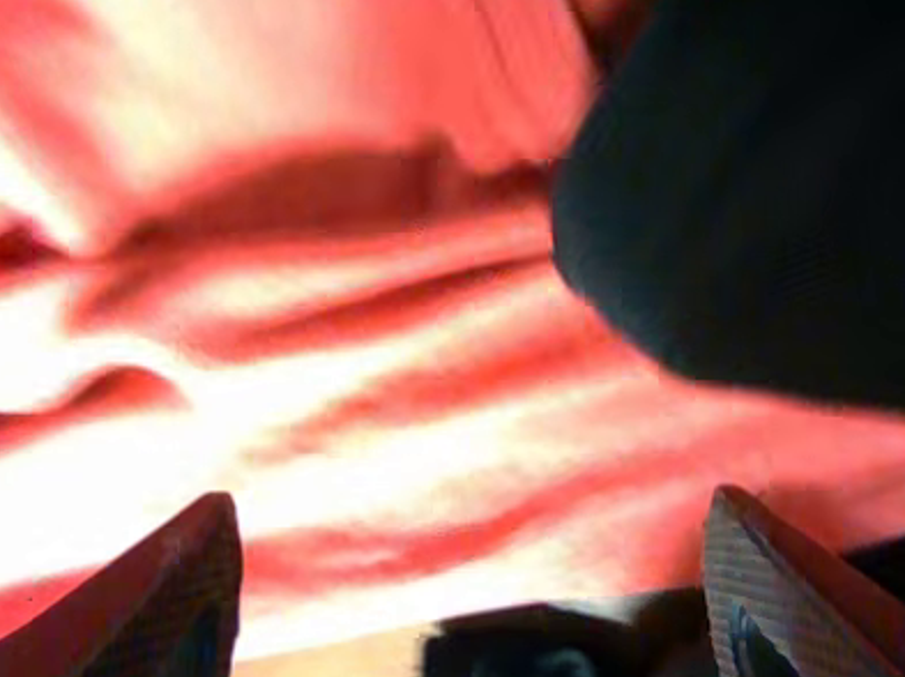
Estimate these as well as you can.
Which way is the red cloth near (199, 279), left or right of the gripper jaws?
The answer is left.
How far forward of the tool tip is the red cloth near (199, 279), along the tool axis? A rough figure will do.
7 centimeters more.
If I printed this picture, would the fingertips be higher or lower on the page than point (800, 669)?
The fingertips are higher in the picture.
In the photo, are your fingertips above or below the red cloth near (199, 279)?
In the photo, the fingertips are below the red cloth near (199, 279).
